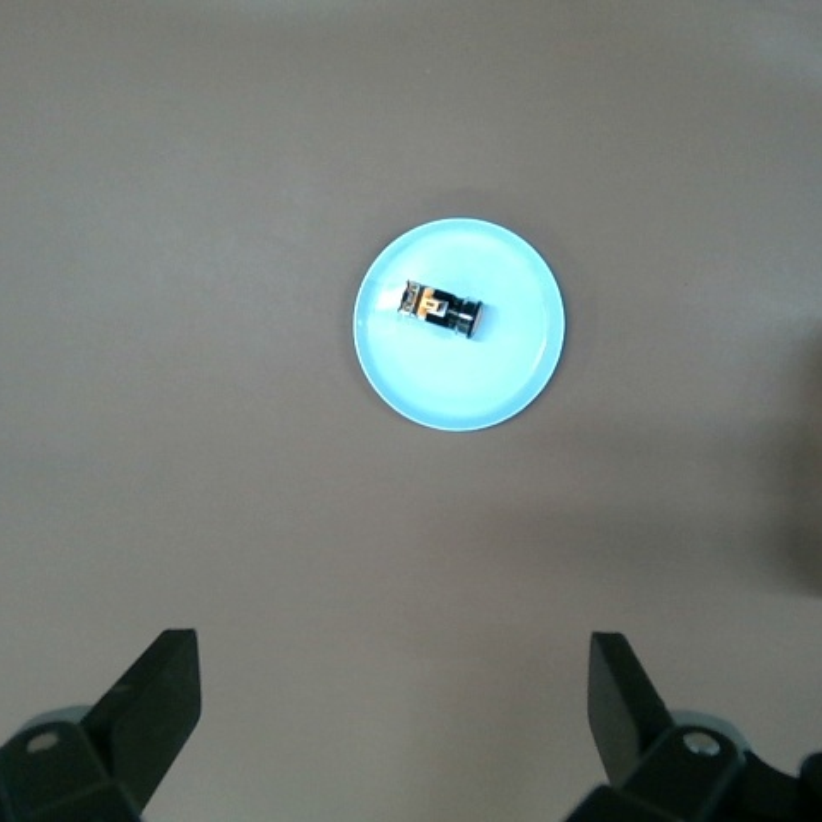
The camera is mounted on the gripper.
Is the orange switch on the gripper's right or left side?
right

up or down, gripper frame, gripper line to the orange switch, how far
In centimeters, please.
up 11.8 centimeters

how far forward along the tool axis is the orange switch relative to the finger tips
In centimeters, please.
40.9 centimeters

